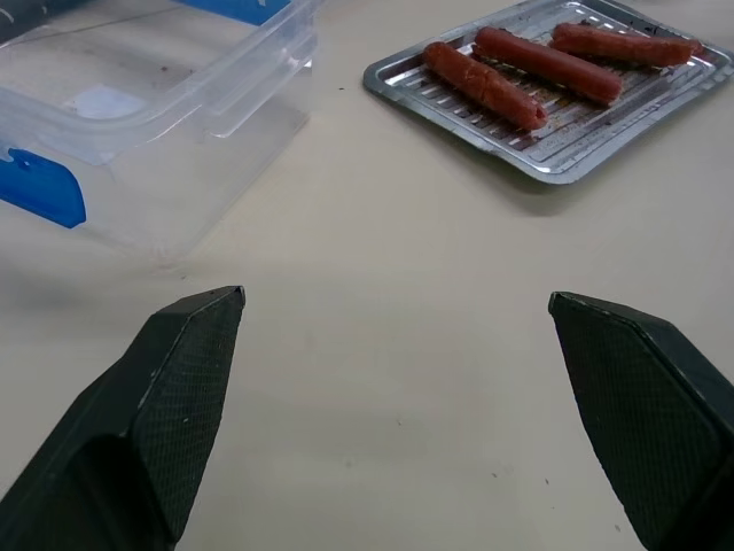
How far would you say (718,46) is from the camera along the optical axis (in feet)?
0.985

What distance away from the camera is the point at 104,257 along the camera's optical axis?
19.1cm

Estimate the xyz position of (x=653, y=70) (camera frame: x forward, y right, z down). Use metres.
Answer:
(0.288, 0.189, -0.134)

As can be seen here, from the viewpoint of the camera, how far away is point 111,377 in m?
0.063

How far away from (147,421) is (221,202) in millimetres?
159

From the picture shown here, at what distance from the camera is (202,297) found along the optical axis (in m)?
0.087

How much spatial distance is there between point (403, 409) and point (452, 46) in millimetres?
255

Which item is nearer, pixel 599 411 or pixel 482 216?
pixel 599 411

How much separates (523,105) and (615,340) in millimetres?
197

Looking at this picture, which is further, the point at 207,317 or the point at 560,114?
the point at 560,114

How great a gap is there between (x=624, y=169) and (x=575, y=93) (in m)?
0.070

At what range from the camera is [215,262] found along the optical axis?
0.190m

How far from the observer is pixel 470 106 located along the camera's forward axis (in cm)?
26.1

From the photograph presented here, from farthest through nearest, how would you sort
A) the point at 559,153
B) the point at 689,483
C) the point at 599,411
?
the point at 559,153 > the point at 599,411 > the point at 689,483

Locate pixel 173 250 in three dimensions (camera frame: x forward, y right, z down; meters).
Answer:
(0.193, -0.078, -0.012)

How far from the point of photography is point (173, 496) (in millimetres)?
67

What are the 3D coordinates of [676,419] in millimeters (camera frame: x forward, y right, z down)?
(63, 45, 20)

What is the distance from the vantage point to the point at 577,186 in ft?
0.723

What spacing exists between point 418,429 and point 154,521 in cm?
9.1

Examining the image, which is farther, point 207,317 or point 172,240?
point 172,240

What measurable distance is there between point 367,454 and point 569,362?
0.068m

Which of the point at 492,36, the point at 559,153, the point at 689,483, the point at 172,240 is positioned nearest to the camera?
the point at 689,483

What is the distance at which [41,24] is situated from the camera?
0.272 metres
